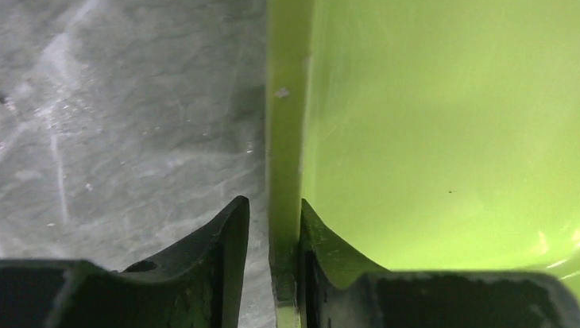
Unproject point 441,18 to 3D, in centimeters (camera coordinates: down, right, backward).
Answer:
(-6.1, 6.3, -14.3)

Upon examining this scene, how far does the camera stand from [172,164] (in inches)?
6.31

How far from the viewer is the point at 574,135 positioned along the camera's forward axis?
7.54 inches

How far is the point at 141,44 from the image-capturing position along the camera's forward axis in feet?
0.410

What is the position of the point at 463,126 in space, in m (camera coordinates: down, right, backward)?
(-0.019, 0.089, -0.177)

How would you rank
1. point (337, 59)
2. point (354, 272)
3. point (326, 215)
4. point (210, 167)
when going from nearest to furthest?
point (354, 272) → point (337, 59) → point (210, 167) → point (326, 215)

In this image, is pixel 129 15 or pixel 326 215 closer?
pixel 129 15

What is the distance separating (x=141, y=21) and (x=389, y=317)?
0.126 m

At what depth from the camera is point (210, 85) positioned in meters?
0.142

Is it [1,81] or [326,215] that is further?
[326,215]

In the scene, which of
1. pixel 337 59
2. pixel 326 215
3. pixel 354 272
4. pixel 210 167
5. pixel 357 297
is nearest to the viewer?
pixel 357 297

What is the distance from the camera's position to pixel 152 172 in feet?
0.523

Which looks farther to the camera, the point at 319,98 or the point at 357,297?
the point at 319,98

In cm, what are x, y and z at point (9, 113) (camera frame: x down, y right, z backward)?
(-1.9, -10.5, -12.5)

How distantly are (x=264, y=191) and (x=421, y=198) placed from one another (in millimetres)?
92

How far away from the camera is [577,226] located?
0.787ft

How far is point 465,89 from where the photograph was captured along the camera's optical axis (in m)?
0.164

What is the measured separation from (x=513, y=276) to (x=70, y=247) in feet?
0.638

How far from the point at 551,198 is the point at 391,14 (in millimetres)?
169

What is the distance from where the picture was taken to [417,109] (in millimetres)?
167

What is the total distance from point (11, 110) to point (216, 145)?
0.079 meters

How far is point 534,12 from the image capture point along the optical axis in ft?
0.488

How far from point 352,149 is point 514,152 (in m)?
0.096
